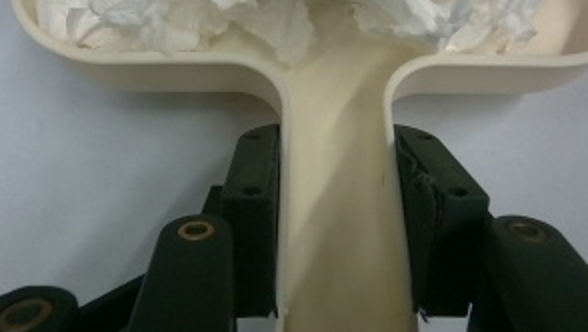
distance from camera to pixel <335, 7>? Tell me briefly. The depth of pixel <335, 7> is 11.9 centimeters.
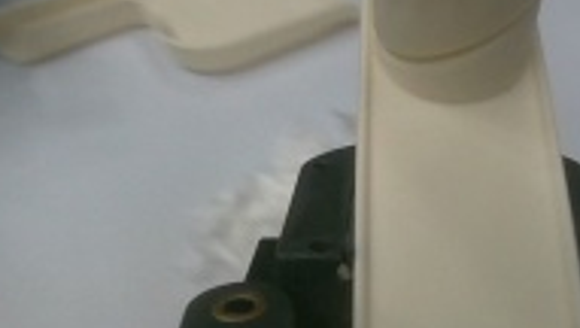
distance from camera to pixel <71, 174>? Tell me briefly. The depth of pixel <71, 174> is 31.8 centimeters.
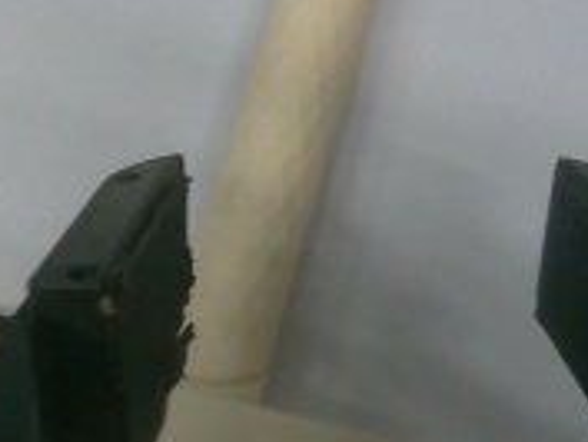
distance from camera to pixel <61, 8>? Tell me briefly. The depth of pixel <61, 8> is 17.5 centimeters.
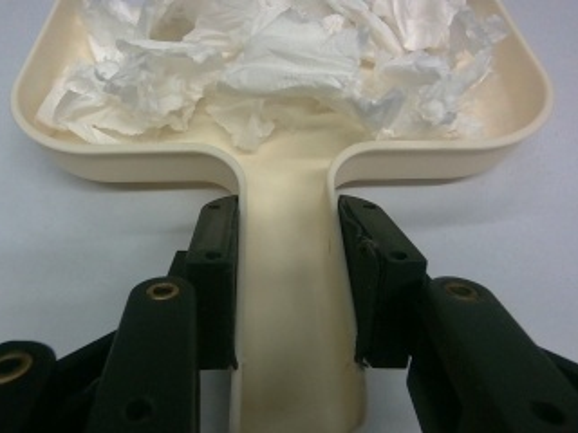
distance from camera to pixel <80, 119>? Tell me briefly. The depth of pixel <80, 119> is 11.4 centimeters.
